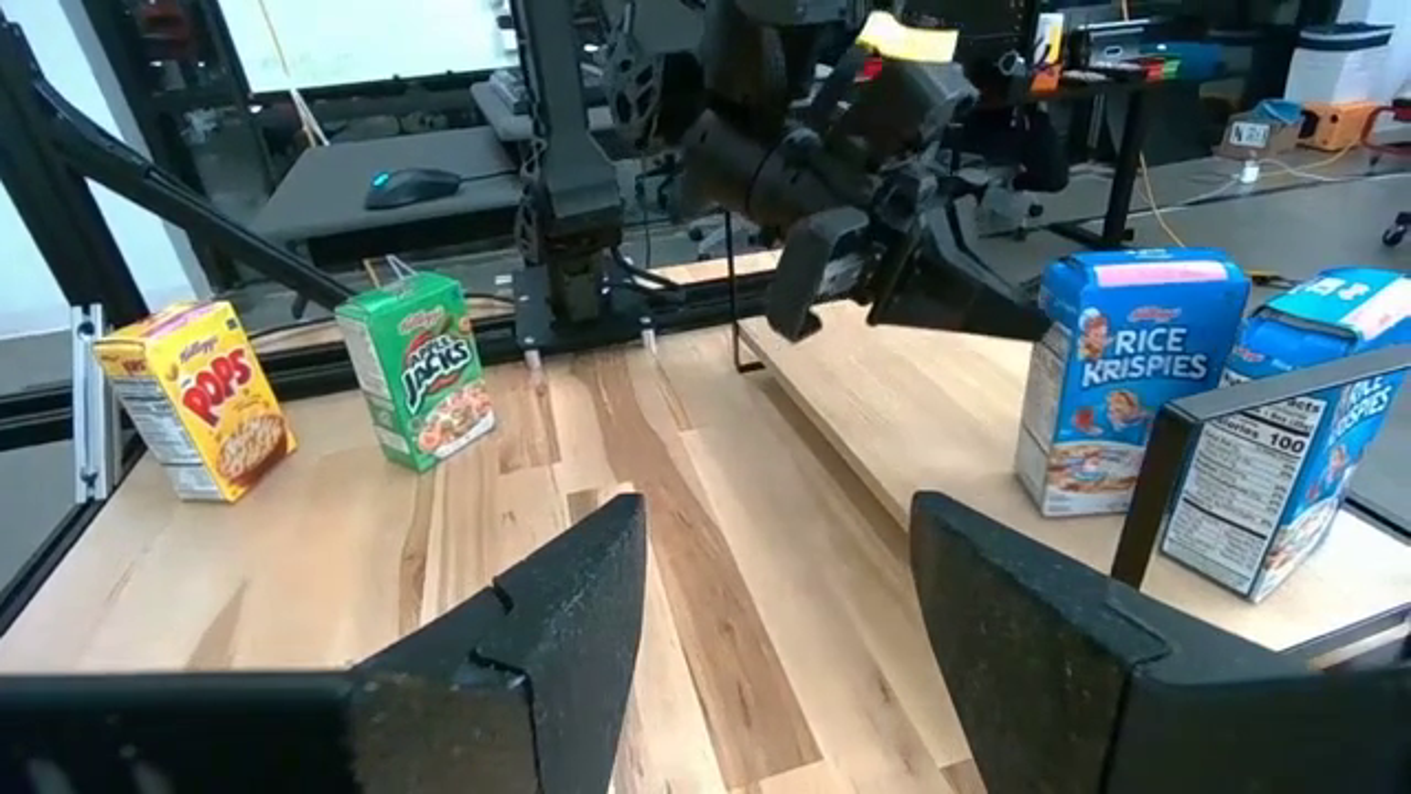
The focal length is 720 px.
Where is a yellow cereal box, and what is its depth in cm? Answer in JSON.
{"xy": [179, 362], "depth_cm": 45.4}
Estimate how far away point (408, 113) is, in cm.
300.8
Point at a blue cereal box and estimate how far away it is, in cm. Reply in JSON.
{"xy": [1143, 307], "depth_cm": 29.9}
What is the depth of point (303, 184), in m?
1.072
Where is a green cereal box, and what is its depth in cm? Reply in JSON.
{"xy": [404, 323], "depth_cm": 45.6}
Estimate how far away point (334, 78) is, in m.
2.869
